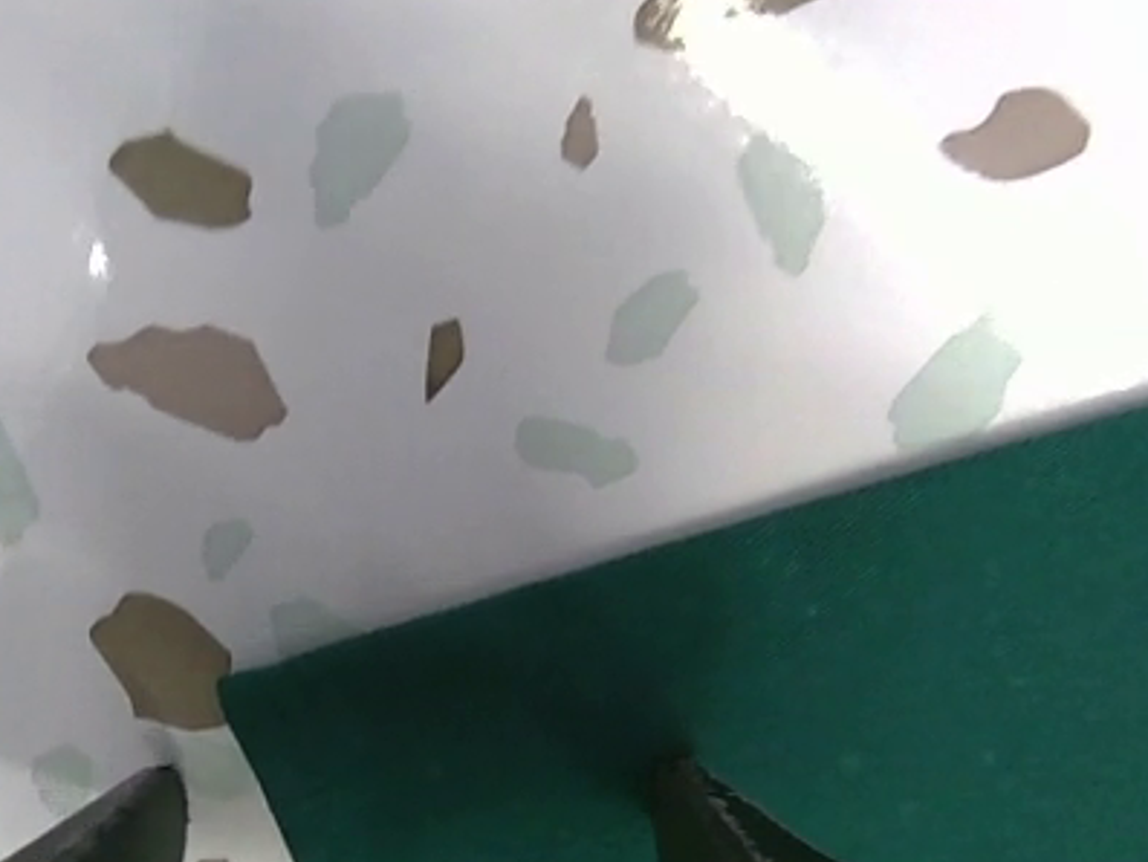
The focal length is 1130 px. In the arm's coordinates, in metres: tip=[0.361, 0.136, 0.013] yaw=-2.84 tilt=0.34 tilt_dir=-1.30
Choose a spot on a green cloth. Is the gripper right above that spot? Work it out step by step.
Green cloth: pixel (1059, 681)
Spot straight below the gripper: (422, 775)
Offset right in the image ≈ 0.082 m
Offset up in the image ≈ 0.013 m
Image right, in the arm's axes = (cos(yaw), sin(yaw)) = (cos(-2.84), sin(-2.84)) = (-0.955, -0.297)
Image up, in the arm's axes = (-sin(yaw), cos(yaw)) = (0.297, -0.955)
Move = offset right × image right + offset up × image up = 0.082 × (-0.955, -0.297) + 0.013 × (0.297, -0.955) = (-0.074, -0.037) m
Target = tip + move = (0.361, 0.136) + (-0.074, -0.037) = (0.287, 0.099) m
Distance to move = √((-0.074)² + (-0.037)²) = 0.083 m
Lined up (within 0.02 m)? 0.083 ≥ 0.02, so no
